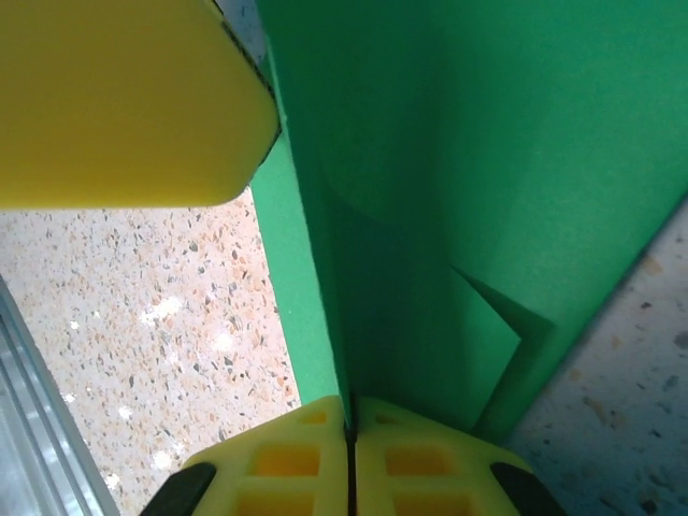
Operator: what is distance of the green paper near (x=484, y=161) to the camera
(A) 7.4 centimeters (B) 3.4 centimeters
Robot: A
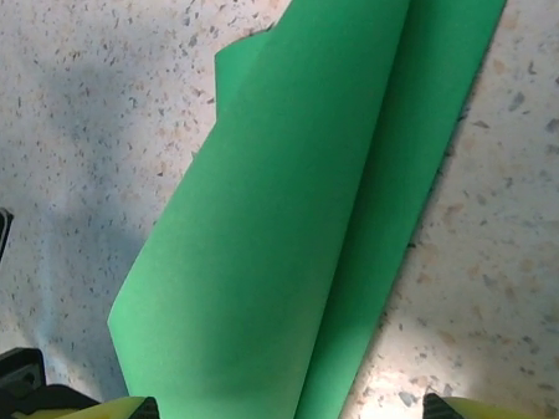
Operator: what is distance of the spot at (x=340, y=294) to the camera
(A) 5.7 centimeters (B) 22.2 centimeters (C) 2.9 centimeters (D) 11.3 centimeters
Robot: D
